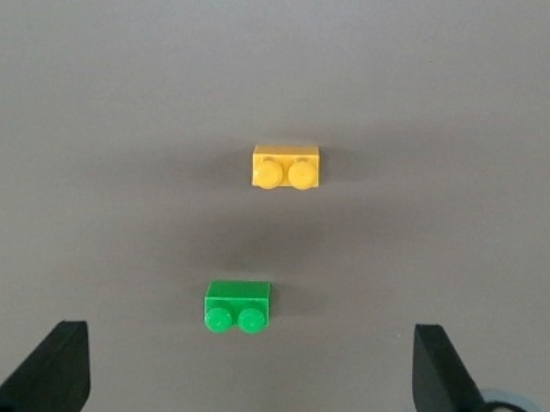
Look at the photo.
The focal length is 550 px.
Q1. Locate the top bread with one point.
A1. I can't spot any top bread.

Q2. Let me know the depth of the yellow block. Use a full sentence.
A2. The range from the camera to the yellow block is 50.9 centimetres.

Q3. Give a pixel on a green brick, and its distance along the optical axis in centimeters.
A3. x=236, y=309, 53.4 centimetres

